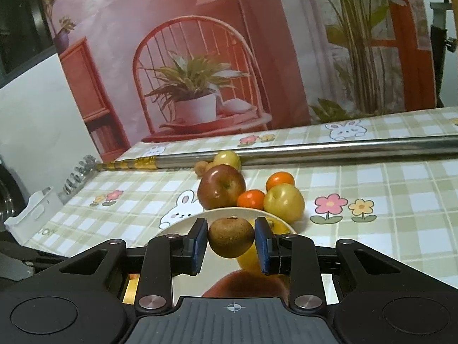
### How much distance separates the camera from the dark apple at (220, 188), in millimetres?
336 mm

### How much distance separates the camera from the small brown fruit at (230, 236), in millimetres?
127 mm

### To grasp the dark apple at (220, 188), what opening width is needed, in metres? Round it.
0.06 m

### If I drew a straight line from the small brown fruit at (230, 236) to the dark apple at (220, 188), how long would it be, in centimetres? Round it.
21 cm

